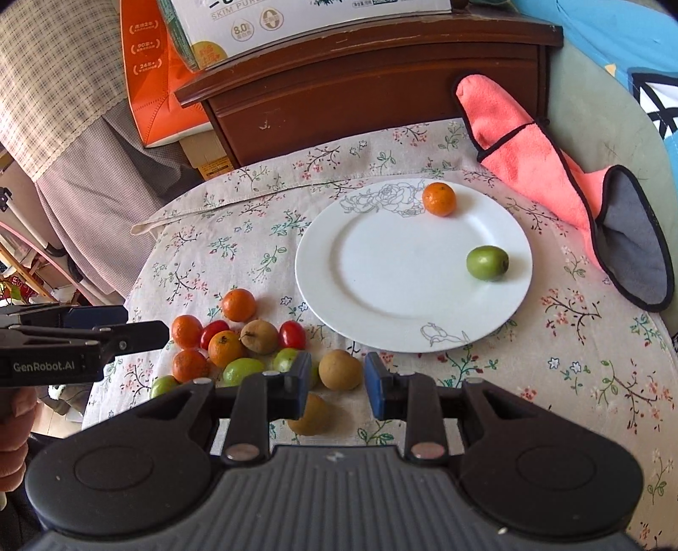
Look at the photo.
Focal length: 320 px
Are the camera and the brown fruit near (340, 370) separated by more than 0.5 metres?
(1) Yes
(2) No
(2)

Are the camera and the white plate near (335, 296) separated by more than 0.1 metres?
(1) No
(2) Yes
(2)

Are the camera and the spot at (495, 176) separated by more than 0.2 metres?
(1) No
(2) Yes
(2)

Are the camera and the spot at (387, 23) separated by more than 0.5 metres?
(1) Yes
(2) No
(2)

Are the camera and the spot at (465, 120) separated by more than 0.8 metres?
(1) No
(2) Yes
(1)

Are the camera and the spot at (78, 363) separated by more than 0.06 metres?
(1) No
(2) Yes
(2)

